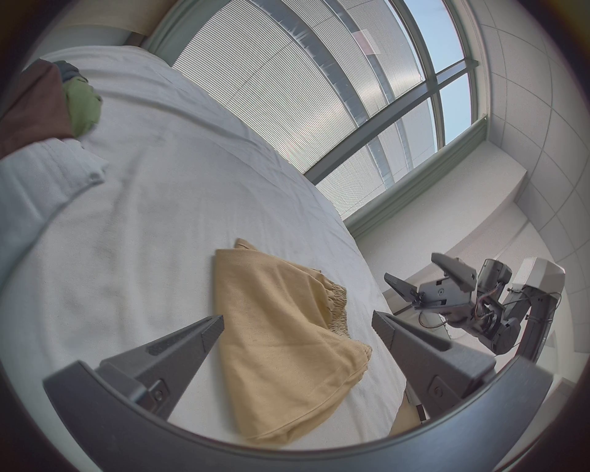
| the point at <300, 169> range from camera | 134.9 cm |
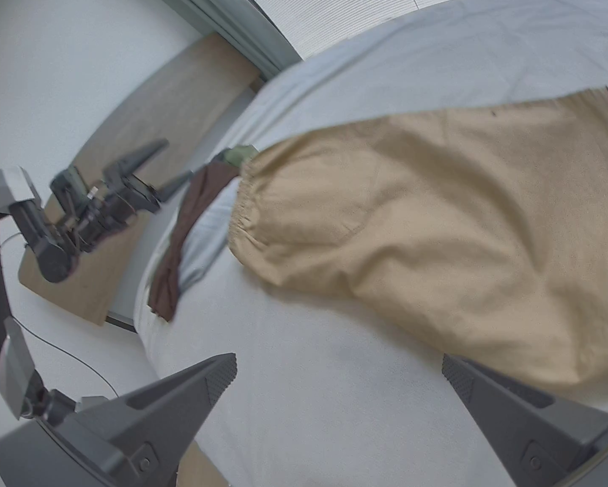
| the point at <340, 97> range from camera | 40.8 cm |
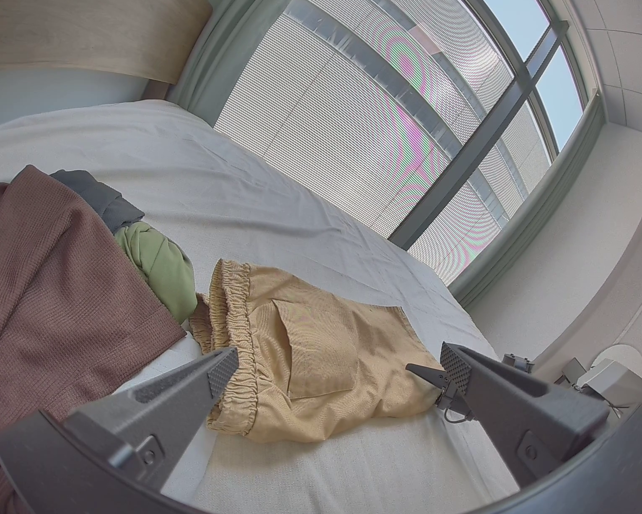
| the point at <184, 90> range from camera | 71.8 cm |
